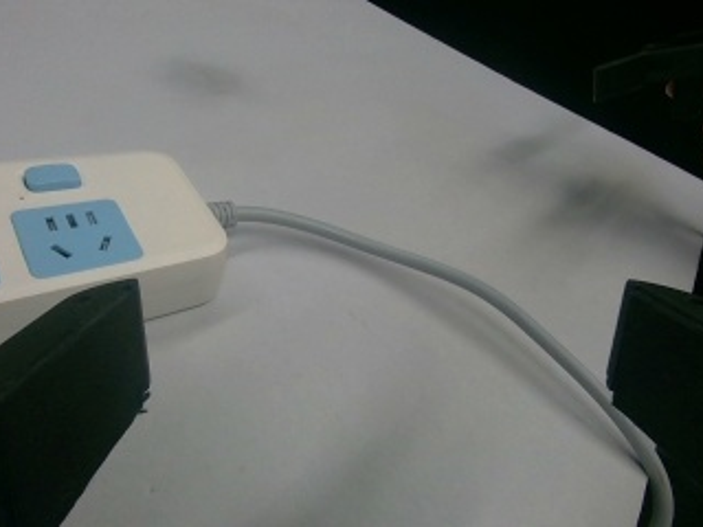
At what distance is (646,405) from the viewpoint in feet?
0.259

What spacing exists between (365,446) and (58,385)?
0.409 ft

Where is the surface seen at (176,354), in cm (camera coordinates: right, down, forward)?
(-6.4, 3.3, 17.0)

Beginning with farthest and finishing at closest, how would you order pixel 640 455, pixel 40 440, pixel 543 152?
pixel 543 152 > pixel 640 455 > pixel 40 440

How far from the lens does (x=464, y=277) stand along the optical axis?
0.238m

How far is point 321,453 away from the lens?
0.527 feet

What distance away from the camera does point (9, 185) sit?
163mm

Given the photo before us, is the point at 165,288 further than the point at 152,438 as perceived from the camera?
Yes

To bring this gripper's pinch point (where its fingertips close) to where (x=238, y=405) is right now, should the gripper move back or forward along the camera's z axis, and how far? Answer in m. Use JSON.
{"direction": "forward", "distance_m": 0.051}

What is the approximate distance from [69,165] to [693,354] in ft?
0.648

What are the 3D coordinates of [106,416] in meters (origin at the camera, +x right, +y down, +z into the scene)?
(-0.038, 0.024, 0.072)

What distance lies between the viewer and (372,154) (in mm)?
330

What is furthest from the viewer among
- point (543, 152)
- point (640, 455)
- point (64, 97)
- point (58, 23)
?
point (543, 152)

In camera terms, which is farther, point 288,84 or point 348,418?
point 288,84

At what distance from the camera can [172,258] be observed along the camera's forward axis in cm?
16.4

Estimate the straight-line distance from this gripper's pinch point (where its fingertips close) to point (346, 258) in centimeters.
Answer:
12.8

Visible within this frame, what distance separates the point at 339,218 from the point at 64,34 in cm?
24.0

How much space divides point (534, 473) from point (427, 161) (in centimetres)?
22.7

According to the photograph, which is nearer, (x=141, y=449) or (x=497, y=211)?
(x=141, y=449)

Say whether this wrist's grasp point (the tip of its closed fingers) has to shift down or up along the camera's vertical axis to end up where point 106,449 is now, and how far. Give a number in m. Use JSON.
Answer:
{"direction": "down", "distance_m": 0.023}

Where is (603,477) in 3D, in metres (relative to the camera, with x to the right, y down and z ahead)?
(0.100, 0.085, 0.192)

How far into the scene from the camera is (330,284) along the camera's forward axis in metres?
0.223

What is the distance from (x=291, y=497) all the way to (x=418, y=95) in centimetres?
38.3

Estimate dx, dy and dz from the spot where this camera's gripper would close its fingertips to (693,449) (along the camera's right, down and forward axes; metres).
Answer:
(0.045, 0.021, -0.041)

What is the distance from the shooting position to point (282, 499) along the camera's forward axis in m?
0.146

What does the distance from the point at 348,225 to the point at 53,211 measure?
0.469 ft

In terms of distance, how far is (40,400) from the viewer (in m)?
0.059
